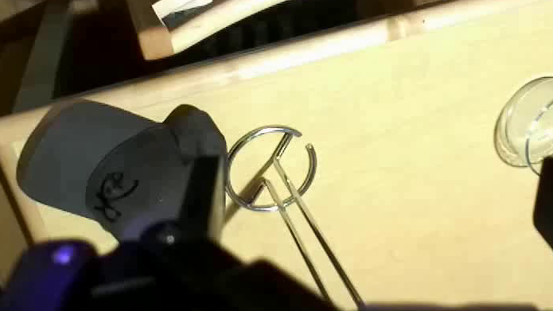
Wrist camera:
Input: How far are the spot at (35, 214) and the spot at (106, 216) from each other?
Options: 5.2 inches | 21.4 inches | 8.3 inches | 13.3 inches
Output: 5.2 inches
Input: farther from camera: the spot at (435, 104) or the spot at (522, 250)?
Options: the spot at (435, 104) | the spot at (522, 250)
Output: the spot at (522, 250)
Input: Of the spot at (21, 277) and the spot at (106, 216), which sits deeper in the scene?
Options: the spot at (21, 277) | the spot at (106, 216)
Output: the spot at (106, 216)
Input: So which is further, the spot at (35, 214) or the spot at (415, 149)?
Options: the spot at (415, 149) | the spot at (35, 214)
Output: the spot at (415, 149)
Input: Estimate the distance between the camera and the spot at (356, 101).
Options: 58.5 inches | 31.9 inches | 196.8 inches | 107.3 inches
Output: 31.9 inches
Input: From the spot at (415, 149), how far is the spot at (356, 101)?
Options: 16.0 inches | 5.4 inches | 3.2 inches | 9.3 inches
Output: 5.4 inches
